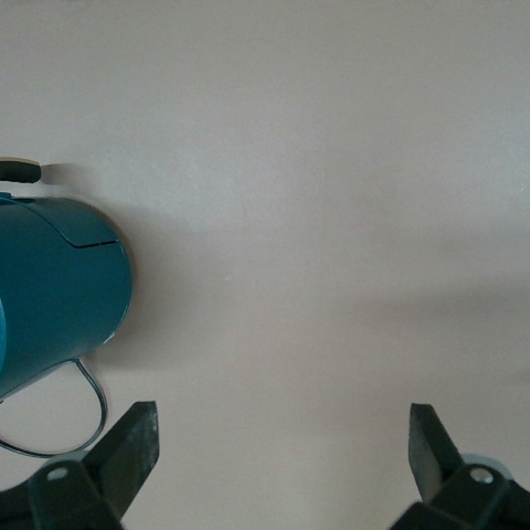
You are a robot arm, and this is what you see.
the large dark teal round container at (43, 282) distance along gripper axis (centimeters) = 26
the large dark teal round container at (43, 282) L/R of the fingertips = left
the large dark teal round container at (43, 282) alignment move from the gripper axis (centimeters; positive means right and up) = (-26, 3)
